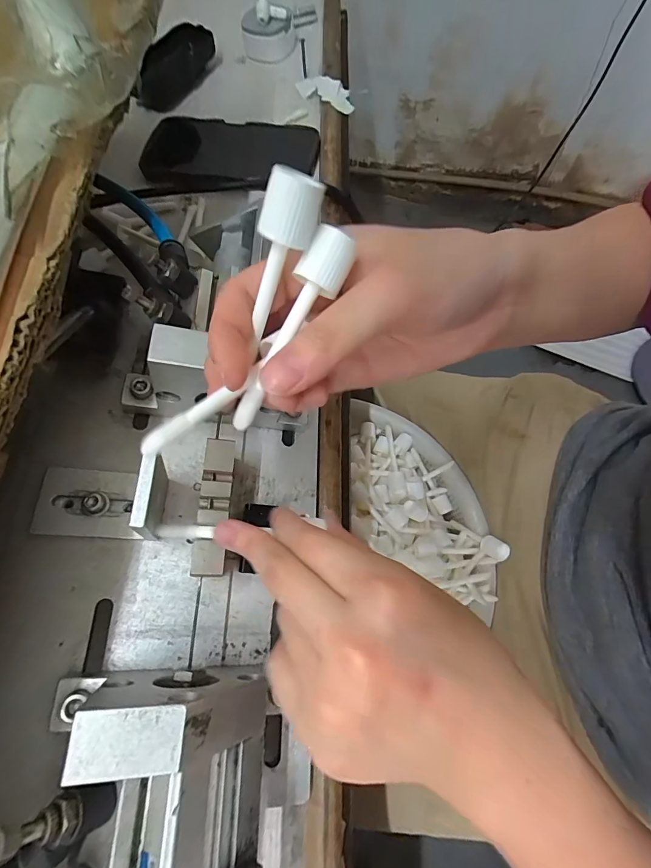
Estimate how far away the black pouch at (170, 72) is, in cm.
44.1
